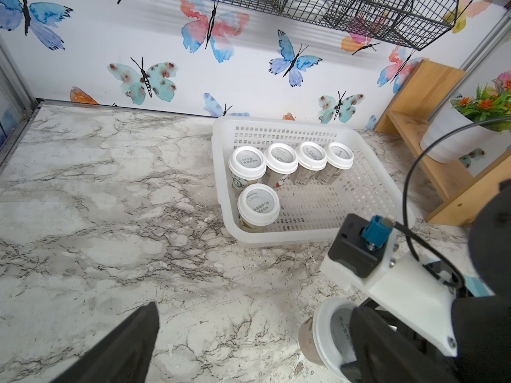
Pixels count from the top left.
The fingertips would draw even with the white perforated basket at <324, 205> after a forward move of fourteen inches.
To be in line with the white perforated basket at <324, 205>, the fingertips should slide six inches right.
